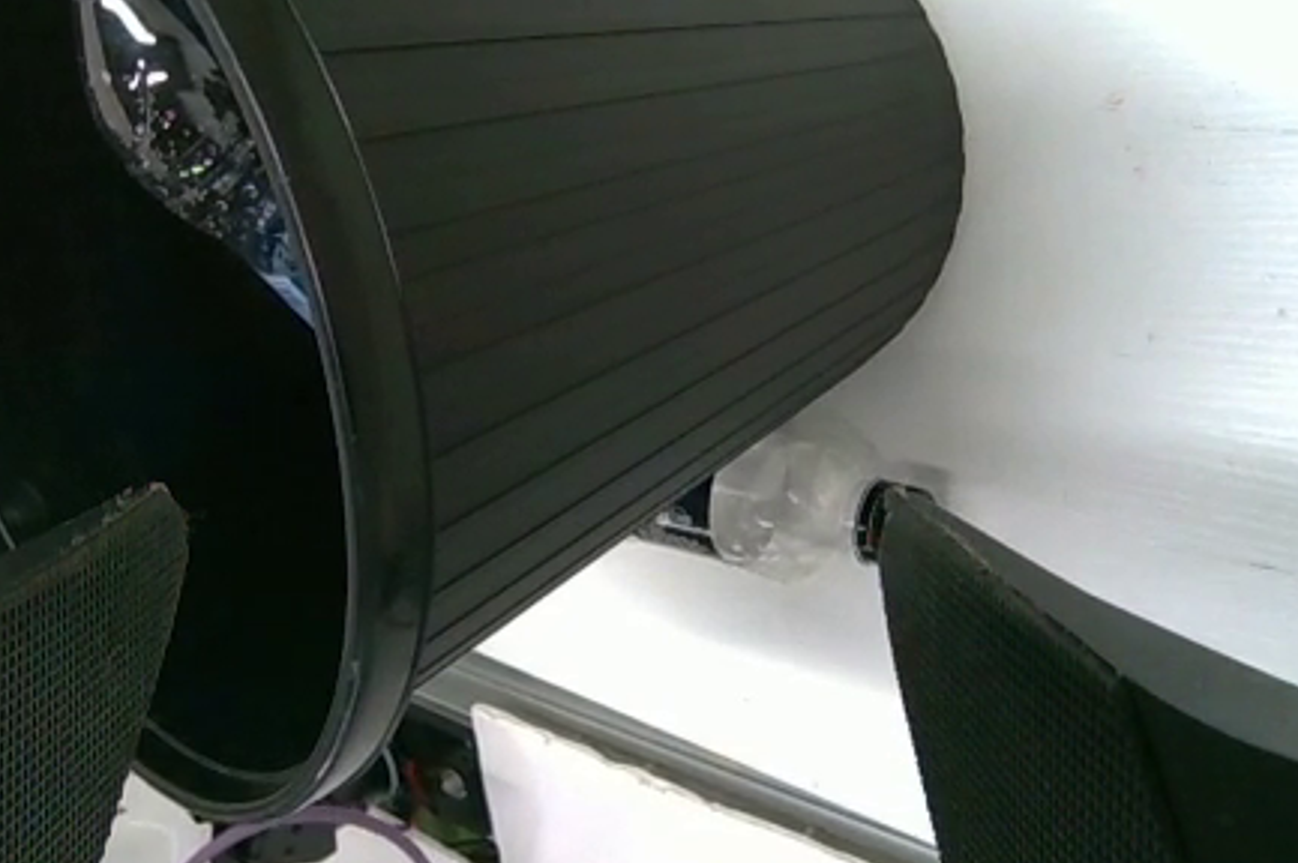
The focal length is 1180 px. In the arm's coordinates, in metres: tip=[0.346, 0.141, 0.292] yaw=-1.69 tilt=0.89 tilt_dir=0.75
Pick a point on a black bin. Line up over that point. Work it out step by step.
Black bin: at (616, 148)
Spot straight below the gripper: (1213, 187)
Offset right in the image: about -0.075 m
Offset up in the image: about 0.023 m
Image right, in the arm's axes = (cos(yaw), sin(yaw)) = (cos(-1.69), sin(-1.69)) = (-0.119, -0.993)
Image up, in the arm's axes = (-sin(yaw), cos(yaw)) = (0.993, -0.119)
Move = offset right * image right + offset up * image up = -0.075 * (-0.119, -0.993) + 0.023 * (0.993, -0.119) = (0.032, 0.072) m
Target = tip + move = (0.346, 0.141) + (0.032, 0.072) = (0.378, 0.213) m
Distance to move = sqrt(0.032^2 + 0.072^2) = 0.079 m
Lined up already (within 0.02 m)? 0.079 >= 0.02, so no
